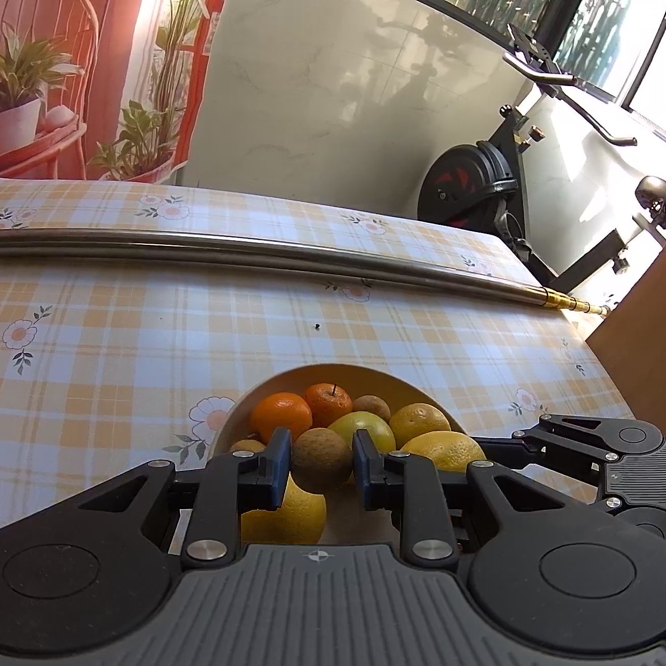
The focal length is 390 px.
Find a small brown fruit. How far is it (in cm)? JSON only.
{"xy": [322, 459], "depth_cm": 12.9}
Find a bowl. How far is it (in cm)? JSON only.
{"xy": [276, 382], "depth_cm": 25.6}
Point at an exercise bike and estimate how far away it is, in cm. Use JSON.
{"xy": [476, 188], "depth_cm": 117.9}
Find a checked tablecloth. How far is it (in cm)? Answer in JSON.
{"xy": [122, 339], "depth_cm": 26.8}
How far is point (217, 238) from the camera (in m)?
0.342
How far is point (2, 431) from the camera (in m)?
0.185
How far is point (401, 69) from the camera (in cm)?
116.8
